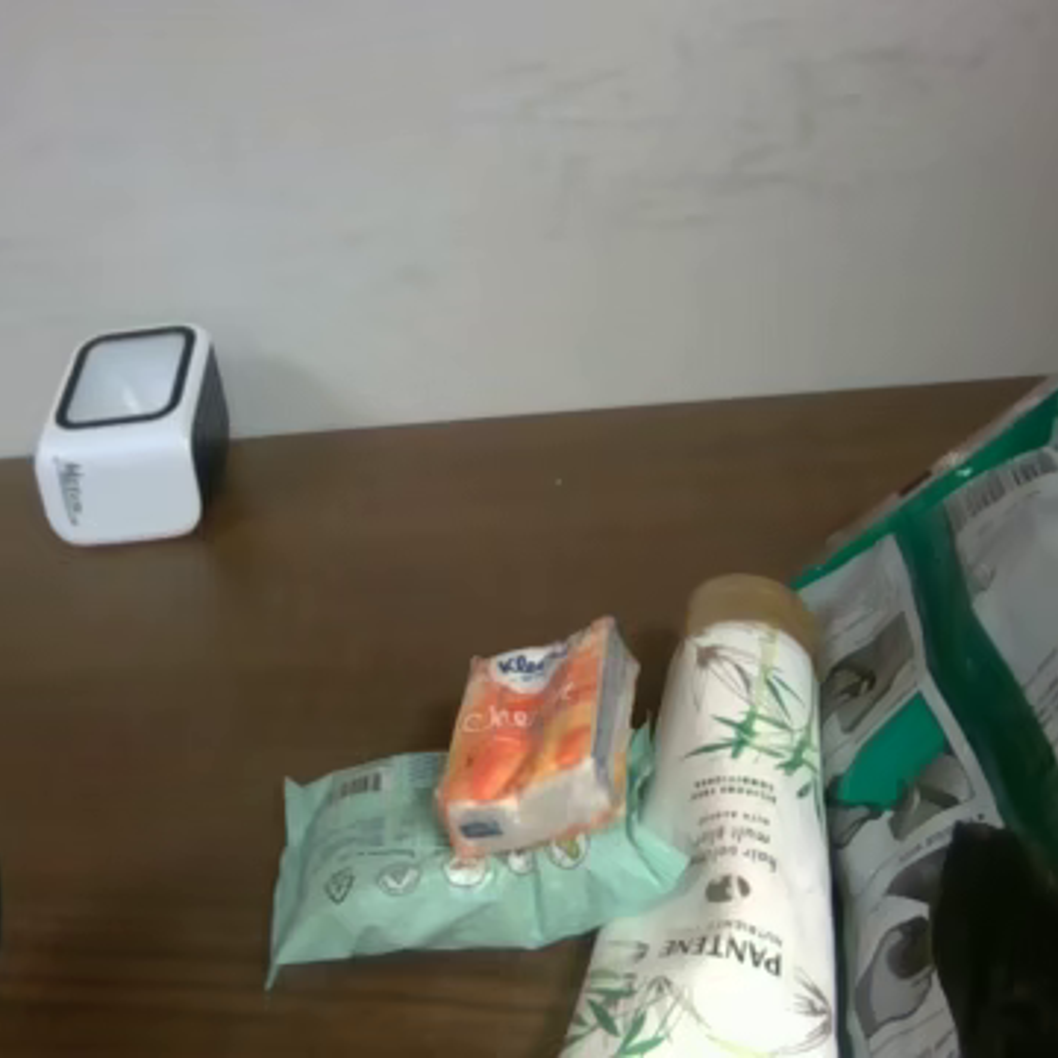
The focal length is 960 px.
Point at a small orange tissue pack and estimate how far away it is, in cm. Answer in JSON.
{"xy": [530, 792], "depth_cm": 25.0}
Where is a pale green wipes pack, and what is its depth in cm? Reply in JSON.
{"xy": [380, 894], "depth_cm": 26.4}
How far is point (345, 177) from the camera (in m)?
0.56
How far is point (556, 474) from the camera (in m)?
0.54
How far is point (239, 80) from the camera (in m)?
0.54
